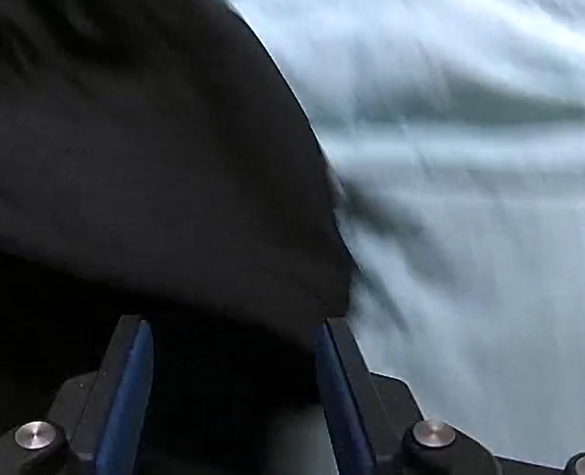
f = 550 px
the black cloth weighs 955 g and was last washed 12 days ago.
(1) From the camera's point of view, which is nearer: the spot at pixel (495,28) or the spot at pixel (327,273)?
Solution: the spot at pixel (327,273)
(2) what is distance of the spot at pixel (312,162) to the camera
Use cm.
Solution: approx. 20.0 cm
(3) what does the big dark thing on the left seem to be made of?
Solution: it seems to be made of some kind of soft fabric.
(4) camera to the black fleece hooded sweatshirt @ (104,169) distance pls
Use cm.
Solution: approx. 18.7 cm
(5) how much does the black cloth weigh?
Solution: the black cloth weighs 955 g.
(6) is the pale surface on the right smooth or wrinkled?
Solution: it looks wrinkled, with soft folds and shadows running across it.
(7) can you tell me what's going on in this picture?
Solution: a gripper's two dark fingers are in front of a large piece of black cloth, which lies against a pale bluish-white, wrinkled surface.
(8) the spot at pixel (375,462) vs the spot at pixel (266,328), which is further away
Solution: the spot at pixel (266,328)
